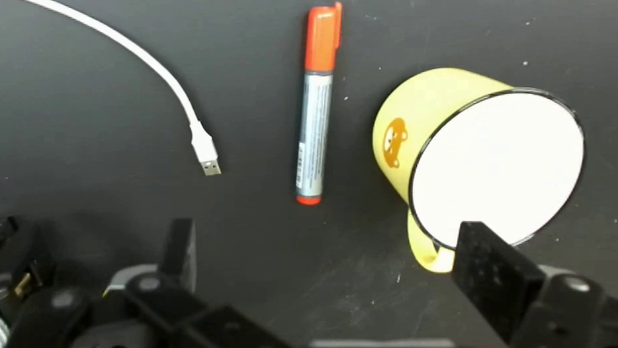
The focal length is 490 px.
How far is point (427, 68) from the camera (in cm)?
32.3
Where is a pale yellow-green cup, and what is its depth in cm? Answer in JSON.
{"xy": [427, 120], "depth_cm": 26.3}
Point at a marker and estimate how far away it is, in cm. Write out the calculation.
Location: (316, 120)
Edges: (309, 205), (325, 6)
Apparent size = sqrt((325 - 309)**2 + (205 - 6)**2) = 200 px
True size ~ 13.4 cm
Depth = focal length * true size / apparent size = 490 * 13.4 / 200 = 32.8 cm
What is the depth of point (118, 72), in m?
0.310
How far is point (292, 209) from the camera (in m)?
0.361
